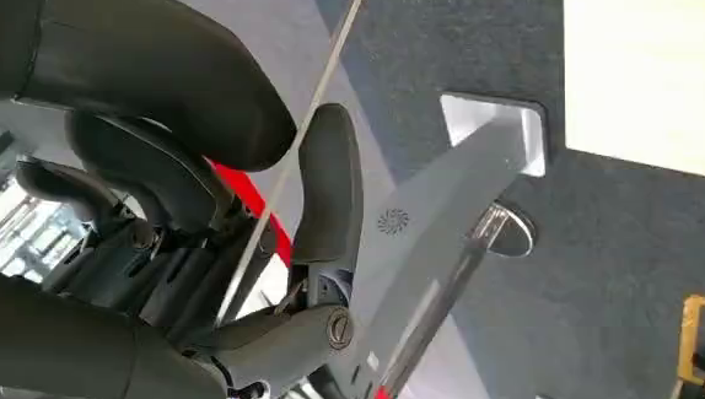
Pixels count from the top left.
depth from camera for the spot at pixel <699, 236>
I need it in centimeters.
approx. 163.6cm
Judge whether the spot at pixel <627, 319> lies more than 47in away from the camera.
yep
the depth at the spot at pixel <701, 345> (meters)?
approx. 2.014m
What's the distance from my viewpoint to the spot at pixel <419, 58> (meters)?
approx. 1.730m
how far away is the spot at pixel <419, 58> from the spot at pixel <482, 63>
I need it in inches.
approx. 8.5in
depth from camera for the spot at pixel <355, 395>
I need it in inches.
approx. 50.5in
